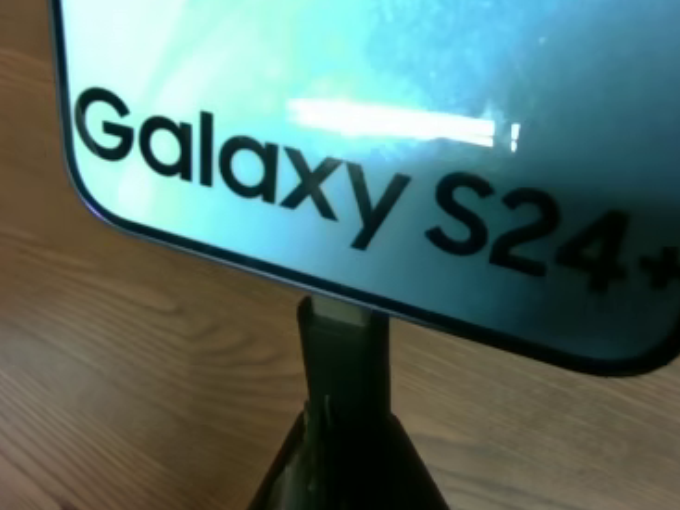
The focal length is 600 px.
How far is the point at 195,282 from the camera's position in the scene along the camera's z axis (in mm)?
482

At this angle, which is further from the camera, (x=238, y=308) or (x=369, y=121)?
(x=238, y=308)

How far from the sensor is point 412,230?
62 mm

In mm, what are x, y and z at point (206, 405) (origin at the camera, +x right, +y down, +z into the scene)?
(-101, 114, 468)

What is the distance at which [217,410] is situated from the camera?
0.46 metres

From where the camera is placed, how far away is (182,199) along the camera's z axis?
2.91 inches

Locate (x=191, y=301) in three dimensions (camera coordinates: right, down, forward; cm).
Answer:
(-11.6, 3.6, 48.2)

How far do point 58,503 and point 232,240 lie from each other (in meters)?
0.56

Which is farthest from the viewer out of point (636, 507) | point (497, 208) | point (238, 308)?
point (238, 308)

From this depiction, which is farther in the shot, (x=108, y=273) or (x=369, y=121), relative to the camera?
(x=108, y=273)

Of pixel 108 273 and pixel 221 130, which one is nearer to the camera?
pixel 221 130

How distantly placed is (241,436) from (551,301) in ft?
1.39

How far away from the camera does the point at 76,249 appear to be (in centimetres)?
54.7

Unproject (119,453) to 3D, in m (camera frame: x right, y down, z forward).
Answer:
(-0.179, 0.161, 0.506)

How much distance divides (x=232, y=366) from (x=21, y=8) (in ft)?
1.46

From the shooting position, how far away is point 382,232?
64 mm

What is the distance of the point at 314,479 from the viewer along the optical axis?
0.07 meters

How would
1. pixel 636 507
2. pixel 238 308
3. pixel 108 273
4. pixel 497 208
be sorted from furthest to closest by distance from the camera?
pixel 108 273 > pixel 238 308 > pixel 636 507 > pixel 497 208

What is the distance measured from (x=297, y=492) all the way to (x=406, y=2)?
0.173 feet

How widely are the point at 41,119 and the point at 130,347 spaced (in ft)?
0.81

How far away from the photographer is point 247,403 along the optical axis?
45.2 cm

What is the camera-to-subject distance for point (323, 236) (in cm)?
6.7

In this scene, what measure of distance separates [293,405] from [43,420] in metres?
0.26
